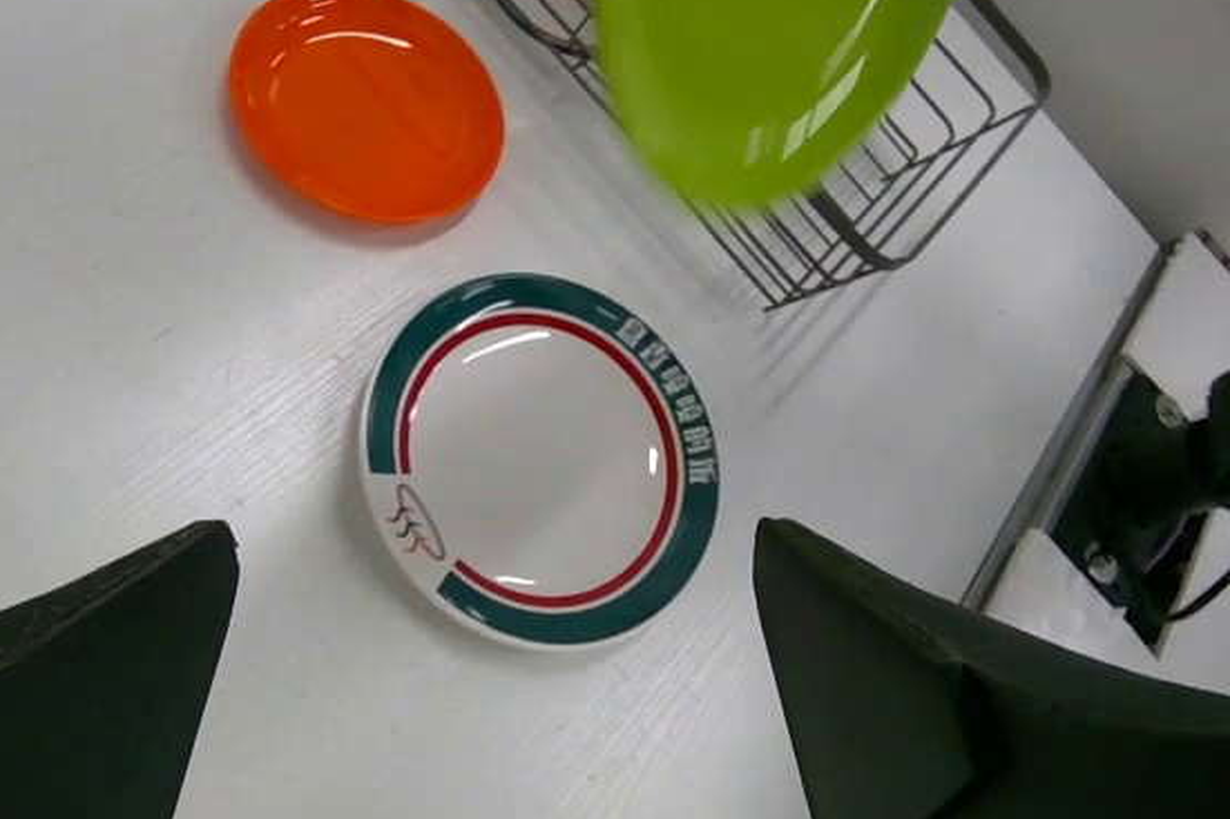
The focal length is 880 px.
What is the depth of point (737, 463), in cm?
51.5
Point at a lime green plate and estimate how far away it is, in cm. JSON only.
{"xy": [766, 18], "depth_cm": 23.2}
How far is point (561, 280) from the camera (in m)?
0.476
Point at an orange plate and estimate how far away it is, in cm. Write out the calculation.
Pixel: (364, 97)
Edge pixels: (237, 39), (495, 167)
Apparent span = √((495 − 237)² + (167 − 39)²) = 288 px
True span ≈ 15.0 cm
Distance = focal length × true span / apparent span = 880 × 15.0 / 288 = 45.8 cm
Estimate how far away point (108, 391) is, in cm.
39.3
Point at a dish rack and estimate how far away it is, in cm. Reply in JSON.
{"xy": [885, 201], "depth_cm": 63.0}
